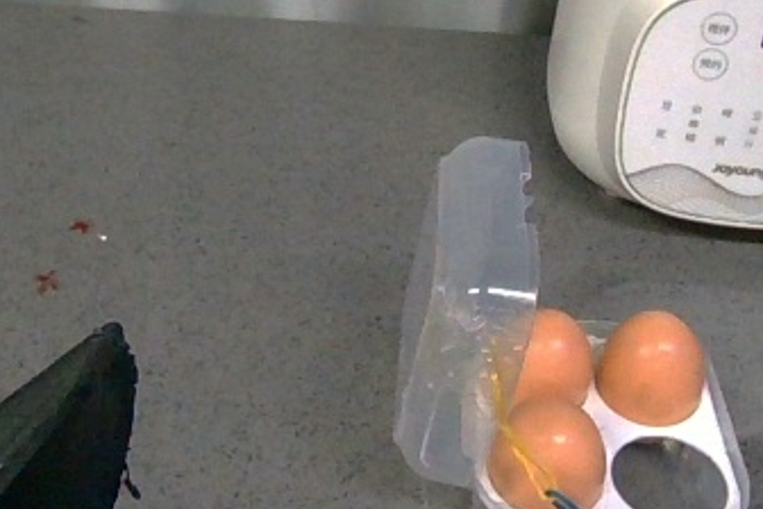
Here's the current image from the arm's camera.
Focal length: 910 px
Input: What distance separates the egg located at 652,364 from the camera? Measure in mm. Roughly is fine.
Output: 352 mm.
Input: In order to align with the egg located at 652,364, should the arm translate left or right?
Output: Right.
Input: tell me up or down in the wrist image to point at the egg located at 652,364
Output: Down.
